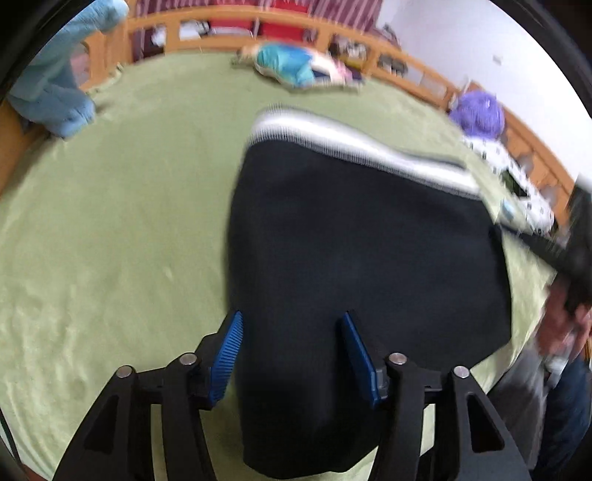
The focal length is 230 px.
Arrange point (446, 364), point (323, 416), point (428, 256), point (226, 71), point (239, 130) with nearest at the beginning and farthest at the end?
point (323, 416) < point (446, 364) < point (428, 256) < point (239, 130) < point (226, 71)

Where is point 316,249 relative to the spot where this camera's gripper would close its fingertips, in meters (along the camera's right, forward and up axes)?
(0.015, 0.013, 0.040)

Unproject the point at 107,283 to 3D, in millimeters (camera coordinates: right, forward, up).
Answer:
(-155, 142, -22)

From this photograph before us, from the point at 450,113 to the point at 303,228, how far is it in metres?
1.65

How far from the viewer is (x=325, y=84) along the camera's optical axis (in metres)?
0.50

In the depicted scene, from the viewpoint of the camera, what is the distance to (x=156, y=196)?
202 millimetres

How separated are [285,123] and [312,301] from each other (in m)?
0.16

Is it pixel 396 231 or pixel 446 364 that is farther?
pixel 396 231

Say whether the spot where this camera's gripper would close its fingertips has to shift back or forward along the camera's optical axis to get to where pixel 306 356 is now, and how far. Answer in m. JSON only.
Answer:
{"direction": "back", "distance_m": 0.024}

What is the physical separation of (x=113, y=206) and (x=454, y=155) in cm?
85.4

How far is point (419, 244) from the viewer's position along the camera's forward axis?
17.4 cm

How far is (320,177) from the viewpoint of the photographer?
171 millimetres

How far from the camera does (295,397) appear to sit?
0.10 meters

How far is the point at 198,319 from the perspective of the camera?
15.0 centimetres

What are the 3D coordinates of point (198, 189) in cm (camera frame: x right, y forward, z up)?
(-9.9, 21.9, 7.1)

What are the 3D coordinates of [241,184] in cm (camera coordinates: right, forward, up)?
(-3.8, 16.2, 5.5)

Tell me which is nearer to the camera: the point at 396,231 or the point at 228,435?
the point at 228,435

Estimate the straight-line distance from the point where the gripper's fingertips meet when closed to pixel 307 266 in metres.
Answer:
0.03

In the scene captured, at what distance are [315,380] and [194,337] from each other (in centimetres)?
9.0

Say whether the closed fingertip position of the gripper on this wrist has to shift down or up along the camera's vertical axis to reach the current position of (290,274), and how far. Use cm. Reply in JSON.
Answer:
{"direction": "up", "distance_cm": 2.5}

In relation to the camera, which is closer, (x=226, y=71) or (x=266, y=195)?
(x=266, y=195)

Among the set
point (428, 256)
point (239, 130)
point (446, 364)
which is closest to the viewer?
point (446, 364)

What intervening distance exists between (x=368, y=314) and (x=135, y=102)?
58.3 cm

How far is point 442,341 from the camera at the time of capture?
13.7 centimetres

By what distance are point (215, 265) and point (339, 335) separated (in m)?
0.11

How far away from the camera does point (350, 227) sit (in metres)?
0.16

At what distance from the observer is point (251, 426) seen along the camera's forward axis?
0.09 m
